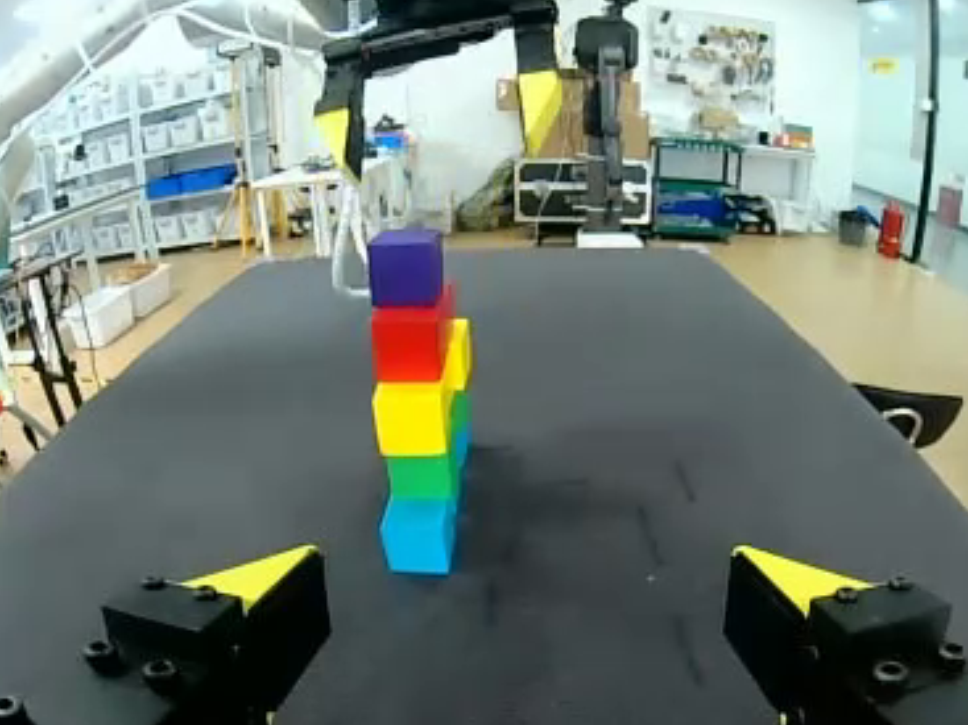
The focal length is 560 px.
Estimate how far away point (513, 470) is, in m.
0.333
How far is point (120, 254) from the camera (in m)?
3.795
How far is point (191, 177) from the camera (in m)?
3.708
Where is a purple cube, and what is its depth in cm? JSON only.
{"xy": [404, 259], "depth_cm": 23.1}
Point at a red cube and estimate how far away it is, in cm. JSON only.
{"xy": [410, 338], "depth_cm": 23.6}
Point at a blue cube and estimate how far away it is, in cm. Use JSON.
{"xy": [415, 531], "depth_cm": 24.7}
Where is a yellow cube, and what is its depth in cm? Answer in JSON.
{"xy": [410, 412], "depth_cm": 24.2}
